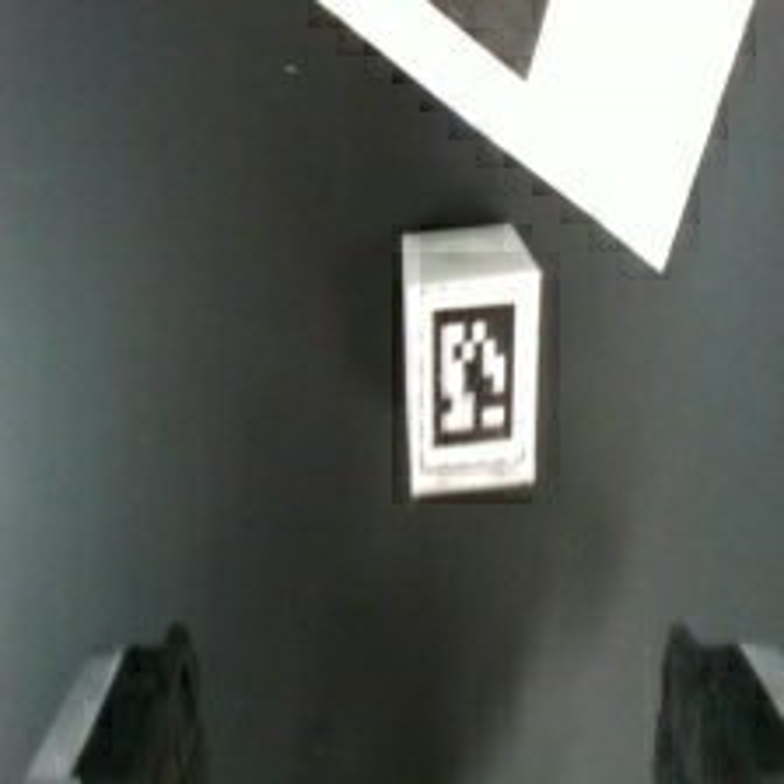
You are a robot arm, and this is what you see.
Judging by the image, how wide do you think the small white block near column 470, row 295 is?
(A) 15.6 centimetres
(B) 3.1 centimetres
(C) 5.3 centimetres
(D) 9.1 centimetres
(B)
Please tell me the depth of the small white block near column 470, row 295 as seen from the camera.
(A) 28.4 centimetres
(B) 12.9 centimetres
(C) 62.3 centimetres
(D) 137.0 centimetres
(B)
